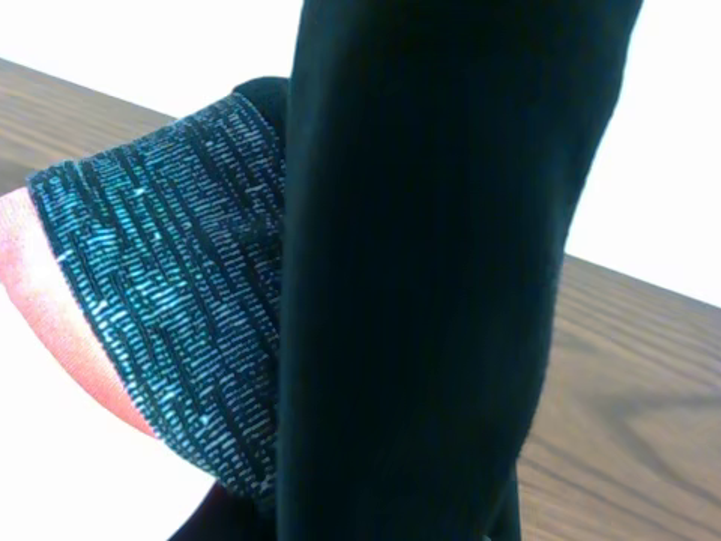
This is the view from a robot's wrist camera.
Depth of the point at (87, 75) from the viewer? I need it in cm.
Answer:
32.8
From this vantage point, how far off is the point at (188, 47)? I need it in cm.
Answer:
30.5
does the point at (702, 326) exceed 20 centimetres in distance from the camera
Answer:
yes
Find the distance between the point at (717, 140) and the camera. I need it in cm.
Answer:
31.9
Need the farther of the point at (699, 310) and the point at (564, 504) from the camera.
Answer:
point at (699, 310)
